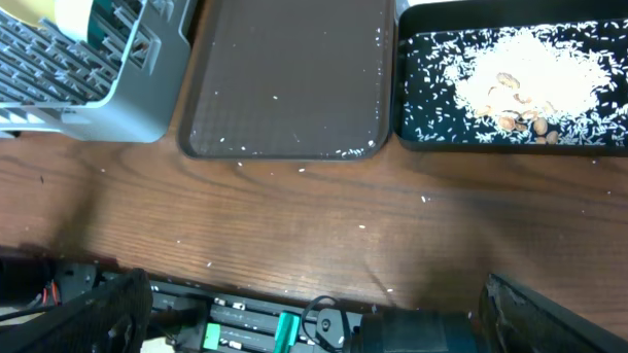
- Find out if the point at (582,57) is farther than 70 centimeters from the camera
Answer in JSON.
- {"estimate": false}
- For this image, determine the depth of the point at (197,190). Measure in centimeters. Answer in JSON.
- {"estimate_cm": 45.3}
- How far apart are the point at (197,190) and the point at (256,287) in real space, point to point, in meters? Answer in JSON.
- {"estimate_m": 0.158}
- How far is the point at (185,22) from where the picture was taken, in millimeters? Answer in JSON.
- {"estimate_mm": 533}
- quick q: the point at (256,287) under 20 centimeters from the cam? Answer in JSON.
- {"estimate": false}
